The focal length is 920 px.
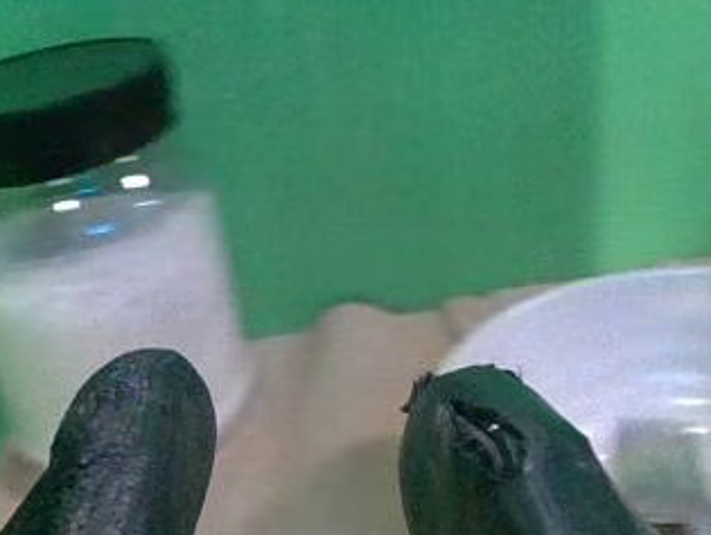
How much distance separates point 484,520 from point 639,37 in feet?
1.160

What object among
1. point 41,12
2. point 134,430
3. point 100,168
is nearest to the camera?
point 134,430

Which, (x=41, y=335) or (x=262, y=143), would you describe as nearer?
(x=41, y=335)

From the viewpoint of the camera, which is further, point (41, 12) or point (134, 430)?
point (41, 12)

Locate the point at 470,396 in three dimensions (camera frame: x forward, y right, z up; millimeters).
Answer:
(88, 11, -12)

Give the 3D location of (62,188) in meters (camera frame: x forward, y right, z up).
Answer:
(0.298, -0.097, 0.026)

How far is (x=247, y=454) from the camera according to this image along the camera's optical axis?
35.5 cm

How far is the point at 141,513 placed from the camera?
0.222ft

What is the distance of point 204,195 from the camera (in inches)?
14.08

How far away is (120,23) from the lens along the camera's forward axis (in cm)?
37.4

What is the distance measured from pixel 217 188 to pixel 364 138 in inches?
2.63

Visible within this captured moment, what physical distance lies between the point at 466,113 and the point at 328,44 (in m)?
0.066

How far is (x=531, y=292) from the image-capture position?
434 mm

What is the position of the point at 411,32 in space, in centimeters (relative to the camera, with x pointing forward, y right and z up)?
(38.6, 2.2, 9.5)

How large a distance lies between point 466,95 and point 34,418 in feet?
0.718

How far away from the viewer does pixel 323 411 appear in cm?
37.5

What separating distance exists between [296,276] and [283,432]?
8.5 cm

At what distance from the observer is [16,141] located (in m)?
0.286

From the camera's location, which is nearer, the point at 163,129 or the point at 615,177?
the point at 163,129

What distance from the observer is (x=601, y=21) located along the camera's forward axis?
15.42 inches

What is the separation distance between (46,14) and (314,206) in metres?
0.139

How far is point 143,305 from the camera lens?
0.322 metres

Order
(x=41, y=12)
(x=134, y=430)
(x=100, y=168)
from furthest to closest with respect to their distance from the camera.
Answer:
(x=41, y=12) → (x=100, y=168) → (x=134, y=430)
